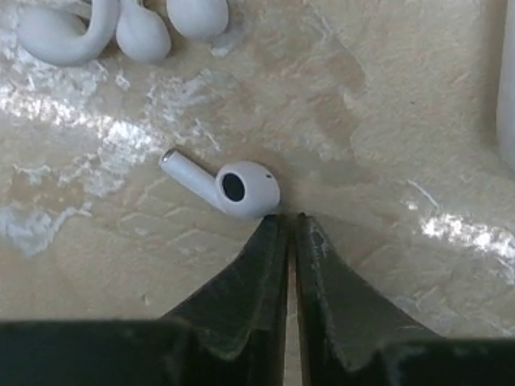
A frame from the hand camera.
| the white earbud @ 50,35 from gripper fingertips | 0.074 meters |
